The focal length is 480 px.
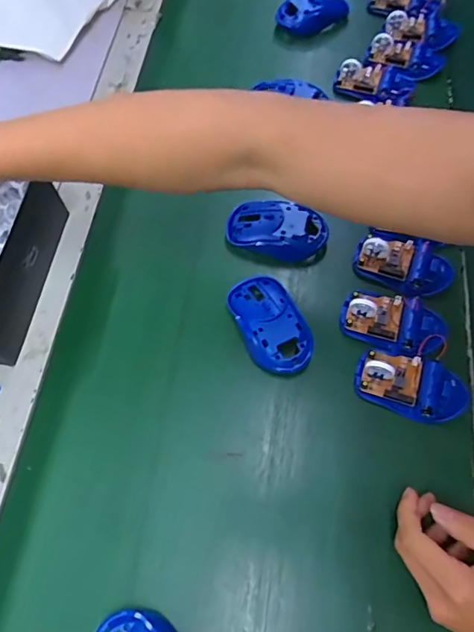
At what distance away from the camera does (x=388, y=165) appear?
0.290 m

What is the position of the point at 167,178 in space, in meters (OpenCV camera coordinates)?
(-0.053, -0.104, 0.364)

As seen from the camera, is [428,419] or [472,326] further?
[472,326]

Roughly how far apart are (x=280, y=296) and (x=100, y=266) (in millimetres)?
229

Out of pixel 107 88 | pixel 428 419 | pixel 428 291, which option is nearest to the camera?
pixel 428 419

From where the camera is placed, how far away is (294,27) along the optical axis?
64.7 centimetres

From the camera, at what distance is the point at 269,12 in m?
0.898

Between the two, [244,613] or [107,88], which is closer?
[244,613]

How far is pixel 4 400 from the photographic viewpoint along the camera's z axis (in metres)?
0.452

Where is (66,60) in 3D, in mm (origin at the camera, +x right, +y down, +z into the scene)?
(-223, -335, 630)

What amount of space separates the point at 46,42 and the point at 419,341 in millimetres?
593

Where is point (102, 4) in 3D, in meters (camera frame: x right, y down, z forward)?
(-0.185, -0.428, 0.662)

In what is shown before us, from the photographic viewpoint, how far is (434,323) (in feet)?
1.509

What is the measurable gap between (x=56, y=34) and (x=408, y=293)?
0.556 meters

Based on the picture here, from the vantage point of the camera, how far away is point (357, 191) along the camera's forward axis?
30.2 cm

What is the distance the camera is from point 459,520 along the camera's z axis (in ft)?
1.159

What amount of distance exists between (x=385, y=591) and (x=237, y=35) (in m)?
0.956

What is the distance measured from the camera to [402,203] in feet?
0.954

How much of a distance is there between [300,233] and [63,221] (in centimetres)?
25.9

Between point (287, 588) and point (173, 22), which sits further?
point (173, 22)

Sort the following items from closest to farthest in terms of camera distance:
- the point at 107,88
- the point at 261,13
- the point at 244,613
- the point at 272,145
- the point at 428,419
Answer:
the point at 272,145
the point at 244,613
the point at 428,419
the point at 107,88
the point at 261,13

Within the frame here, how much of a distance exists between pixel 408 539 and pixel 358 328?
0.190 metres

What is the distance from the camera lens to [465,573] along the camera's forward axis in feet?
1.072
